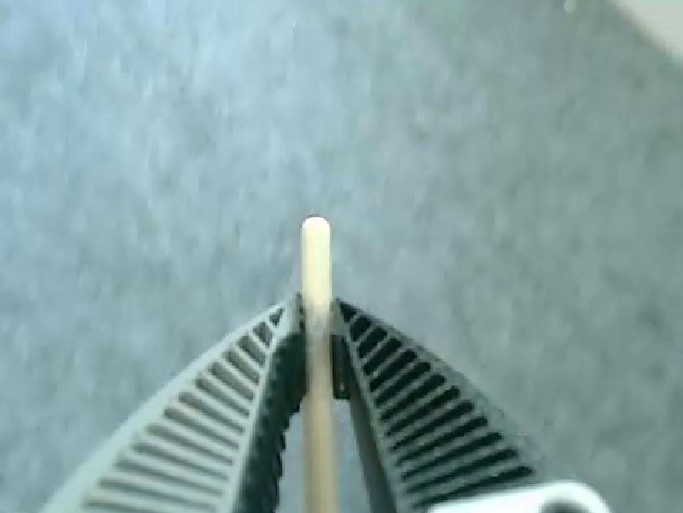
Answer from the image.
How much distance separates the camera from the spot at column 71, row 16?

About 28.2 centimeters.

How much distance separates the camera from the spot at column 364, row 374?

About 11.2 centimeters.

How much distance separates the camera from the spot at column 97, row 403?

About 19.3 centimeters.

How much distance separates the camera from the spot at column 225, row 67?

About 29.1 centimeters.

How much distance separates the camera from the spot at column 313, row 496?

About 13.3 centimeters.

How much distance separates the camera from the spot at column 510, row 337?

About 25.6 centimeters.

